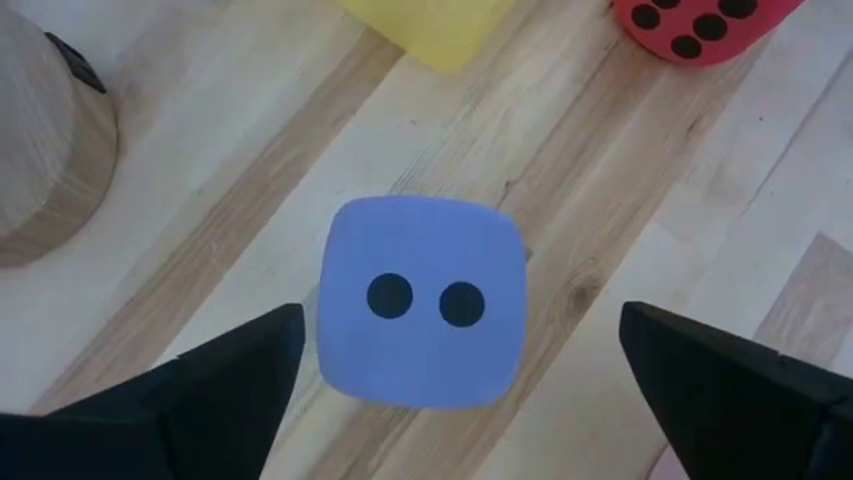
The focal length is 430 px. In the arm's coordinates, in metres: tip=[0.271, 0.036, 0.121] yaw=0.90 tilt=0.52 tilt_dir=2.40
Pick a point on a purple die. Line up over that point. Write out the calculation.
Purple die: pixel (416, 300)
Spot straight below the gripper: (451, 319)
Offset right in the image ~ -0.013 m
Offset up in the image ~ 0.007 m
Image right, in the arm's axes = (cos(yaw), sin(yaw)) = (cos(0.90), sin(0.90)) = (0.622, 0.783)
Image up, in the arm's axes = (-sin(yaw), cos(yaw)) = (-0.783, 0.622)
Move = offset right * image right + offset up * image up = -0.013 * (0.622, 0.783) + 0.007 * (-0.783, 0.622) = (-0.014, -0.006) m
Goal = tip + move = (0.271, 0.036) + (-0.014, -0.006) = (0.257, 0.030) m
Distance to move = sqrt((-0.014)**2 + (-0.006)**2) = 0.015 m
Lined up already (within 0.02 m)? 0.015 < 0.02, so yes
